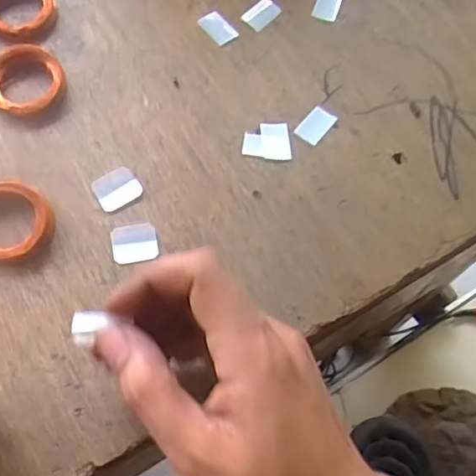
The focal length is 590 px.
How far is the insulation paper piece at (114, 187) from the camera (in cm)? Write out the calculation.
Opposite edges: (97, 200), (137, 178)
Physical span ≈ 2.6 cm
Apparent span = √((137 − 97)² + (200 − 178)²) = 46 px
Distance from the camera = focal length × physical span ÷ apparent span = 590 × 2.6 ÷ 46 = 33.3 cm
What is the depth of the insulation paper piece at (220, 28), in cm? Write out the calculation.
Opposite edges: (204, 15), (230, 41)
Physical span ≈ 2.3 cm
Apparent span = √((230 − 204)² + (41 − 15)²) = 37 px
Distance from the camera = focal length × physical span ÷ apparent span = 590 × 2.3 ÷ 37 = 36.7 cm
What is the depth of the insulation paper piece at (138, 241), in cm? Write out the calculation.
Opposite edges: (111, 246), (158, 239)
Physical span ≈ 2.5 cm
Apparent span = √((158 − 111)² + (246 − 239)²) = 48 px
Distance from the camera = focal length × physical span ÷ apparent span = 590 × 2.5 ÷ 48 = 30.7 cm
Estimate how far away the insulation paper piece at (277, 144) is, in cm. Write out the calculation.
Opposite edges: (276, 123), (276, 160)
Physical span ≈ 2.2 cm
Apparent span = 160 − 123 = 37 px
Distance from the camera = focal length × physical span ÷ apparent span = 590 × 2.2 ÷ 37 = 35.1 cm
